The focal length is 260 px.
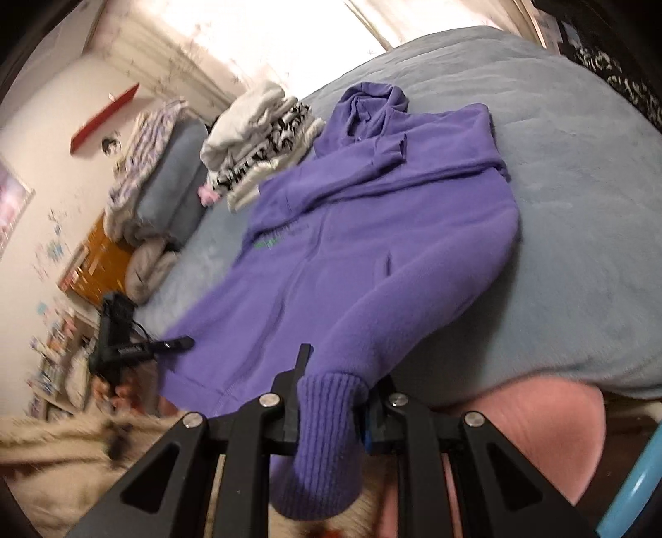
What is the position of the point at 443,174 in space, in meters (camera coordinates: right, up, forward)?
(0.132, 0.130, 0.257)

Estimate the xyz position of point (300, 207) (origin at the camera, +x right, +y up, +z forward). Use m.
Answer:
(-0.051, 0.128, 0.408)

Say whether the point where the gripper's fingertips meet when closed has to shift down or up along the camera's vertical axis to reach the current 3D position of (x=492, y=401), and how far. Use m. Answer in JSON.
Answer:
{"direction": "down", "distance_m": 0.045}

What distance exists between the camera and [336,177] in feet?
1.205

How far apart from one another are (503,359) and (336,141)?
1.783 ft

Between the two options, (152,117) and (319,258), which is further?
(152,117)

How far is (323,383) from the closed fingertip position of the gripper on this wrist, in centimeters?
5.3

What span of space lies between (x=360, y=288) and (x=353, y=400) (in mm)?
160

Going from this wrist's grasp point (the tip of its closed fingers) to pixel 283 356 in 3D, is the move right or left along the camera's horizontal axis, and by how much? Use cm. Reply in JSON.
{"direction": "left", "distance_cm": 4.7}

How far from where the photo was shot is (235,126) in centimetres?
53.4

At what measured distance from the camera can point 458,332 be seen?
18.1 centimetres

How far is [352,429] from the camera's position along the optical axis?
0.072m

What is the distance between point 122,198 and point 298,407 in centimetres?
115.6

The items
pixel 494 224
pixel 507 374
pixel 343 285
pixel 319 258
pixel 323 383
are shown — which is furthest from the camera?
pixel 319 258

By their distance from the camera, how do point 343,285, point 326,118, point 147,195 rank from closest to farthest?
1. point 343,285
2. point 326,118
3. point 147,195

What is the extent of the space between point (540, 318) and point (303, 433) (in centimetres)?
18.3

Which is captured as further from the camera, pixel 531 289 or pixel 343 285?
pixel 343 285

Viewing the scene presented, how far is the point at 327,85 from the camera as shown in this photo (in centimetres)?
107.8

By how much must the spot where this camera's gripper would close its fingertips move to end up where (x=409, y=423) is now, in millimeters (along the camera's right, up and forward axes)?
(22, -5, -65)

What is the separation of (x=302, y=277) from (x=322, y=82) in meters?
1.483

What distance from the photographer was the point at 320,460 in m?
0.064

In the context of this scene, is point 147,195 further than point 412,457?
Yes

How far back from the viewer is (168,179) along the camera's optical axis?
86.8cm

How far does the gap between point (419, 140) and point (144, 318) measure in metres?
1.146

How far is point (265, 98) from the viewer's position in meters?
0.544

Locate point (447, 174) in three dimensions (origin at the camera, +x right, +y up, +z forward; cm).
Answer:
(13.6, 12.9, 25.3)

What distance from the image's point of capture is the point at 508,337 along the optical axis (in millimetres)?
153
